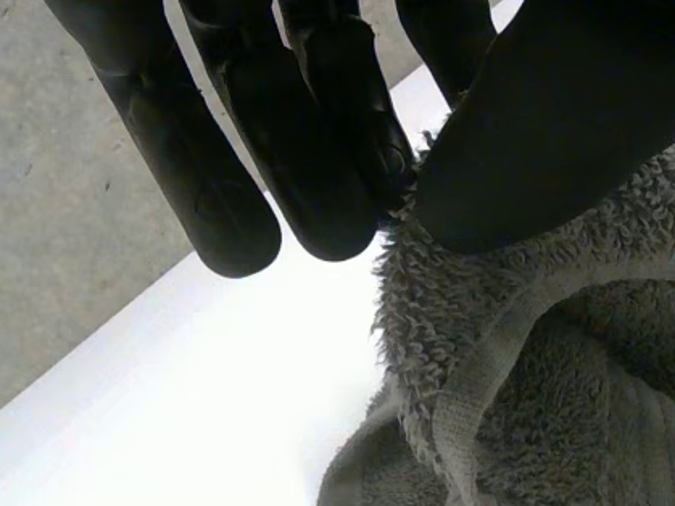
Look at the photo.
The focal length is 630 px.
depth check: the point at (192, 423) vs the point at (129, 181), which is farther the point at (129, 181)
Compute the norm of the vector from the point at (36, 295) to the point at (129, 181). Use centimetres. 13.7 centimeters
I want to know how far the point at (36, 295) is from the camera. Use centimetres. 62.4 centimeters
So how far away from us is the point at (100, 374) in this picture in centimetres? 54.7 centimeters
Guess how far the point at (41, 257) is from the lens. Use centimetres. 61.8 centimeters
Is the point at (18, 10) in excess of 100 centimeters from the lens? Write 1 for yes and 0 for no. 0
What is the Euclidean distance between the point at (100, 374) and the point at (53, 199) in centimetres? 17.6 centimeters
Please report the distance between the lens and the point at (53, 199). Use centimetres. 61.2 centimeters
